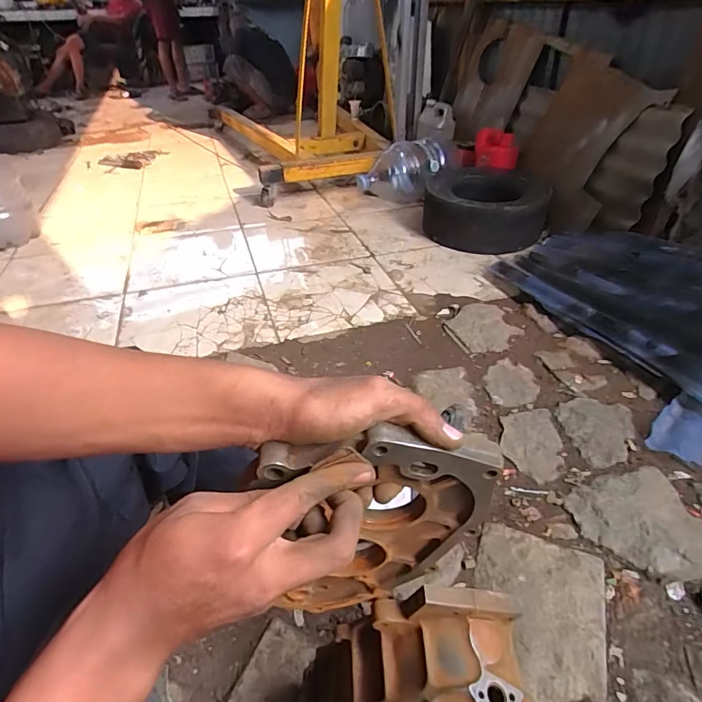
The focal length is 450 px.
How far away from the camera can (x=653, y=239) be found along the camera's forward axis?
124.1 cm

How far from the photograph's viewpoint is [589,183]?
4.699 feet

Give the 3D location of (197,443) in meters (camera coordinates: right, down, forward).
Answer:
(-0.100, 0.060, 0.293)

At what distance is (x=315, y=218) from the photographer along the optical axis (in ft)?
6.110

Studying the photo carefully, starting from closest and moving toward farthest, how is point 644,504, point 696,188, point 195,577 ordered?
point 195,577 < point 644,504 < point 696,188

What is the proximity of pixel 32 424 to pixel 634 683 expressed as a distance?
72.6 centimetres

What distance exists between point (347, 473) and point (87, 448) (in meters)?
0.166

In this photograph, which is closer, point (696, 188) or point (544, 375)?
point (544, 375)

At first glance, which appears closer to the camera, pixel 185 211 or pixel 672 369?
pixel 672 369

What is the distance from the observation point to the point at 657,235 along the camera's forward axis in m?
1.295

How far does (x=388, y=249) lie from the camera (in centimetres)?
162.0

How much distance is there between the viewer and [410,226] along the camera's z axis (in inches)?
71.71

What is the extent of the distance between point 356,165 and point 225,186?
0.757 metres

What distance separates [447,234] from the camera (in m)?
1.600

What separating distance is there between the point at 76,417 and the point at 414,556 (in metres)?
0.284

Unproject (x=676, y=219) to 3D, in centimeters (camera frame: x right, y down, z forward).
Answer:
(90.1, -36.3, 123.8)

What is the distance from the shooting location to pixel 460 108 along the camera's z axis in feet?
7.035

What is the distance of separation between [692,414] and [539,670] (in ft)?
1.951

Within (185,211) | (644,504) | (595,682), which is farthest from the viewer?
(185,211)

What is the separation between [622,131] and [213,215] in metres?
1.492

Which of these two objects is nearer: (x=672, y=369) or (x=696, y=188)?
(x=672, y=369)

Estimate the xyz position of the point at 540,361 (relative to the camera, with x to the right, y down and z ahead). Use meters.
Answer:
(0.442, 0.025, 1.046)

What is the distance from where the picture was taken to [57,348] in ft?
0.925
